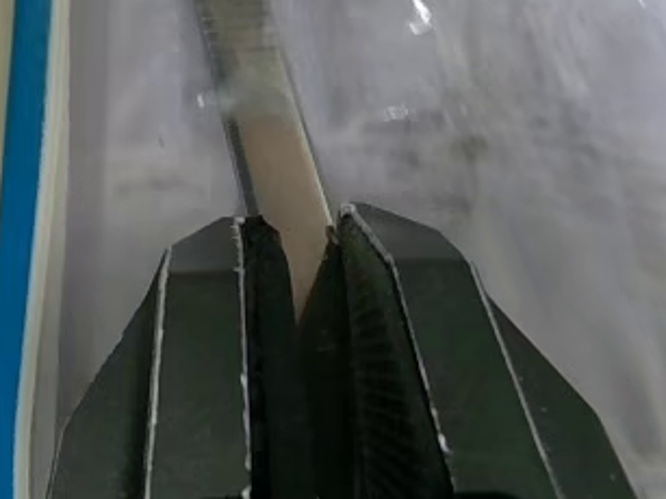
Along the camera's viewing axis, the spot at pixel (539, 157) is 110 mm out.
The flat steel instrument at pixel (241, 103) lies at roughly 106 mm from the camera.
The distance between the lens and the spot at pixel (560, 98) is 113 mm.
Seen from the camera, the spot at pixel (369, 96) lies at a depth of 109 mm.
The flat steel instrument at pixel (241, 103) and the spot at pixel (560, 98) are 42 mm apart.
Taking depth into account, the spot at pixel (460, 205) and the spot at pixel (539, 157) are 12 mm apart.
